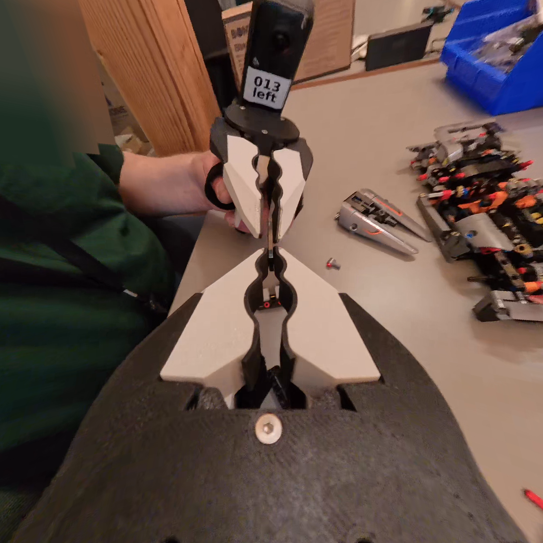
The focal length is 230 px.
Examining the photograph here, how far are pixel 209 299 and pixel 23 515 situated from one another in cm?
36.4

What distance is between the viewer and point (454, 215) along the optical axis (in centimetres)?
26.5

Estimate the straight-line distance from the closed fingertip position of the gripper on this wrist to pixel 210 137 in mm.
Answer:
110

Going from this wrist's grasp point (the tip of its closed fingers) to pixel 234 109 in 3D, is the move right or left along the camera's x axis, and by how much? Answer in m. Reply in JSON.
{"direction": "left", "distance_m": 0.035}

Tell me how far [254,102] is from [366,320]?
23.6 cm

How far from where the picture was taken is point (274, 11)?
0.159 m

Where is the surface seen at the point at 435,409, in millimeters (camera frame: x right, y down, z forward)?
(41, 34, 57)

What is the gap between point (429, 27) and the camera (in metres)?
0.479

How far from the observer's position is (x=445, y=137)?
0.914 ft

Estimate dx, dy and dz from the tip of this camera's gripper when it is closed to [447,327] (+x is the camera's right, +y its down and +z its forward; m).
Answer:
(0.162, 0.066, 0.057)

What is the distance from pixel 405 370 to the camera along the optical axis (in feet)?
0.215

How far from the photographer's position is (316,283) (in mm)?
100

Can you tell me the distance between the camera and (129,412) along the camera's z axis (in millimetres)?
56

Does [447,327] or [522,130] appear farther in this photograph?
[522,130]

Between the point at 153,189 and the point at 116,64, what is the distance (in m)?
0.437

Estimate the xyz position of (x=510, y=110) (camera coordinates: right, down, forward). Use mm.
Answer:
(379, -255, 360)

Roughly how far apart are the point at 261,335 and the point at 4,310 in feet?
0.670

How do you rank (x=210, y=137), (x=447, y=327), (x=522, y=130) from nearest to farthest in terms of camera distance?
(x=210, y=137)
(x=447, y=327)
(x=522, y=130)

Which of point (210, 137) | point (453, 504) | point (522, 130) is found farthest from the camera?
point (522, 130)

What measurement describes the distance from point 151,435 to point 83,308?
0.741 ft

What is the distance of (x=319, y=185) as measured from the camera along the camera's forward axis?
0.358m

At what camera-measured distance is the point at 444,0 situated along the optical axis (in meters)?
0.769

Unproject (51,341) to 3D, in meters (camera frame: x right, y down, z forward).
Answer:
(-0.185, 0.059, 0.192)

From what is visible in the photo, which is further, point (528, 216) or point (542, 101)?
point (542, 101)

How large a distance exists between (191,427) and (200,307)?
0.044 m

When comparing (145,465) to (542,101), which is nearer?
(145,465)

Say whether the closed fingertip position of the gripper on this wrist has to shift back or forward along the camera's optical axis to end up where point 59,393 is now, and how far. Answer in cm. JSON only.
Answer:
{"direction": "forward", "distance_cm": 4.7}
